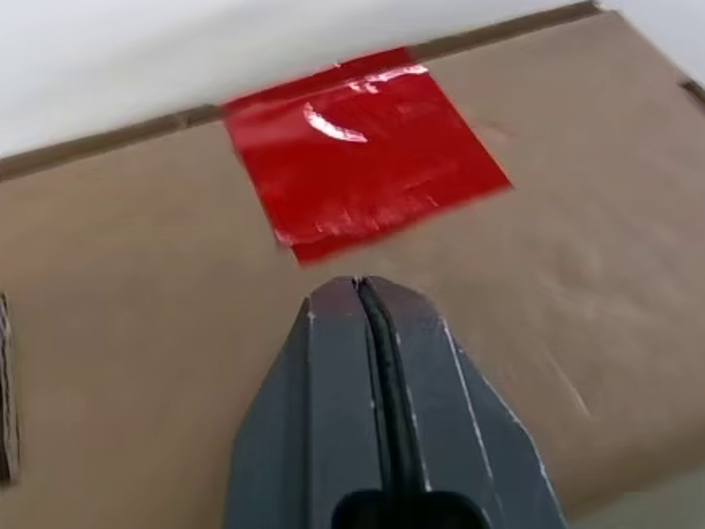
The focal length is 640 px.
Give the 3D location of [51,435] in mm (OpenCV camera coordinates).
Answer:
(-45, 25, 92)

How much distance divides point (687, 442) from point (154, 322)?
0.08 meters

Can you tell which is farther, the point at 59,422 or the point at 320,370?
the point at 59,422

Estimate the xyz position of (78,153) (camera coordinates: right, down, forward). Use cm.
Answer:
(-5.5, -2.2, 12.6)

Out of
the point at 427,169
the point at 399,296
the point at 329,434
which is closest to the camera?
the point at 329,434

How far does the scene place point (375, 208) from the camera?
0.391ft

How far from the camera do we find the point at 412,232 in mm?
116

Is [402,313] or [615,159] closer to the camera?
[402,313]

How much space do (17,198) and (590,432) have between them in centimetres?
10.8

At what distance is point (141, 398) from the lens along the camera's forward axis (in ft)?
0.32

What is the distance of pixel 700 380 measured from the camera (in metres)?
0.10

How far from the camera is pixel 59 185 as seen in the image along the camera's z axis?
12.0 cm

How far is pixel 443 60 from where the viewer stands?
14.1 cm

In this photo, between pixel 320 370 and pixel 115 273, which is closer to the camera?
pixel 320 370

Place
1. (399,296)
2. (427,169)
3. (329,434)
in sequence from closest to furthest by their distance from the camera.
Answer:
(329,434), (399,296), (427,169)

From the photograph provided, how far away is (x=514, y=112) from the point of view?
0.13 m

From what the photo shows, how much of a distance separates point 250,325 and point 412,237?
1.29 inches

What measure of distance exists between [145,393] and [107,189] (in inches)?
1.73

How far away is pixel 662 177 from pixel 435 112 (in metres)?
0.04

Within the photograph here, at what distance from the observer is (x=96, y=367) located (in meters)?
0.10

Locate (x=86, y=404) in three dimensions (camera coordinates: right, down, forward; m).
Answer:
(-0.041, 0.021, 0.095)

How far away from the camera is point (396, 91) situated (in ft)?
0.45

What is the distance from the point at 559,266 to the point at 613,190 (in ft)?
0.07
